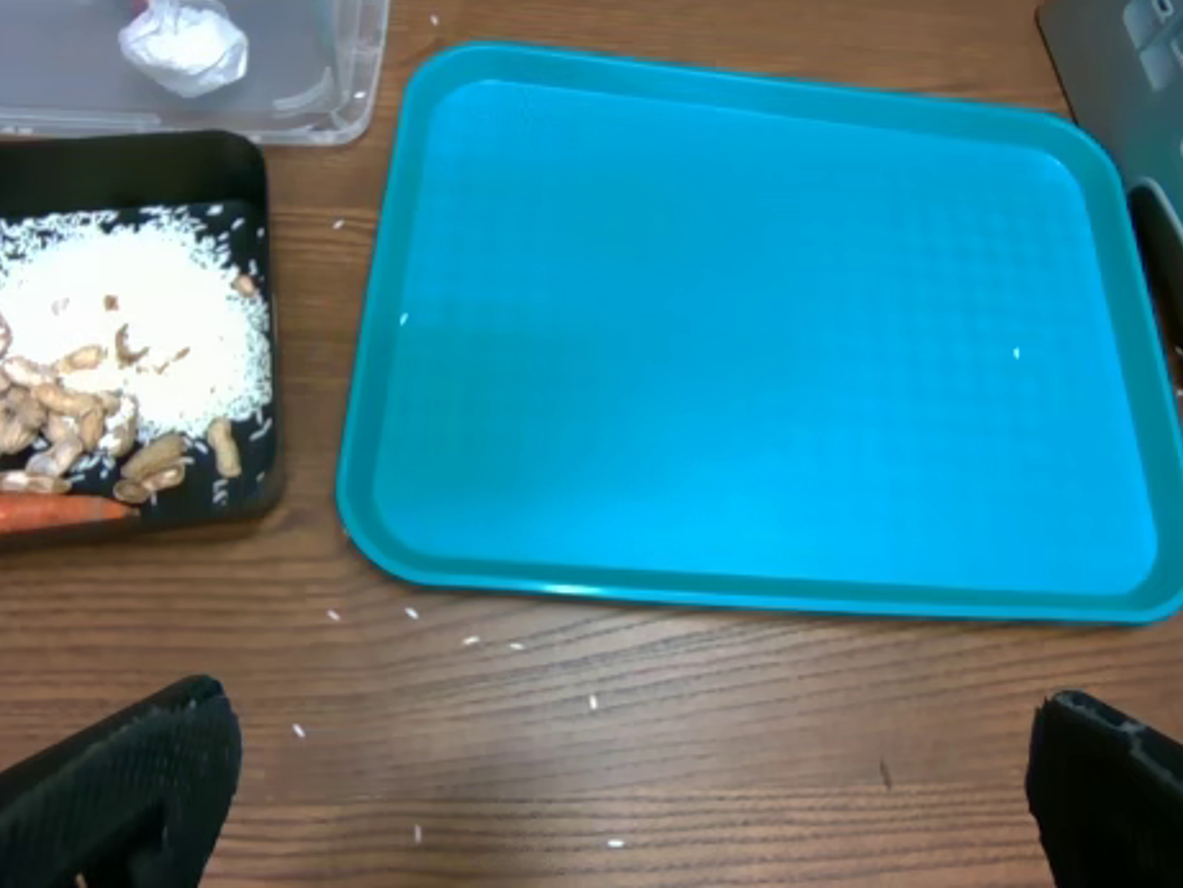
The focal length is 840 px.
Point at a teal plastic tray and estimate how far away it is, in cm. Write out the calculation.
Location: (763, 378)
Opposite edges: (365, 305), (1165, 378)
Size in pixels = sqrt((1165 - 365)^2 + (378 - 305)^2) = 803 px
Real size ≈ 41.0 cm
Distance = focal length * real size / size in pixels = 840 * 41.0 / 803 = 42.9 cm
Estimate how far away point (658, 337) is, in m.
0.418
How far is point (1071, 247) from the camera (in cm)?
47.6
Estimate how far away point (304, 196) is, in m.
0.425
